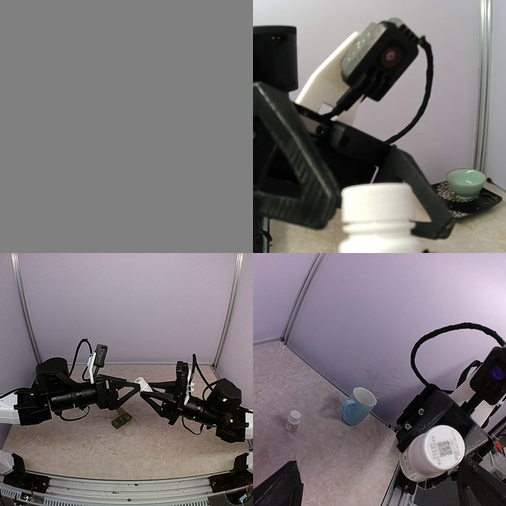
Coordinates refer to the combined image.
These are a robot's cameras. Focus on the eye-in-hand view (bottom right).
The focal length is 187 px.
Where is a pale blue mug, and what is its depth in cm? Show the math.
Position in the image: (358, 406)
Endpoints: (345, 423), (369, 390)
Size in the image = √((369 - 345)² + (423 - 390)²) = 41 px
Real size ≈ 13.1 cm
Depth = focal length · real size / size in the image = 187 · 13.1 / 41 = 59.7 cm
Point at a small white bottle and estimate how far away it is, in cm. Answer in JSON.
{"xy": [292, 421], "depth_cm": 43.4}
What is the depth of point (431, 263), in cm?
54.7
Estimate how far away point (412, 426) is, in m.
0.175
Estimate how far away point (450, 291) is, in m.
0.558
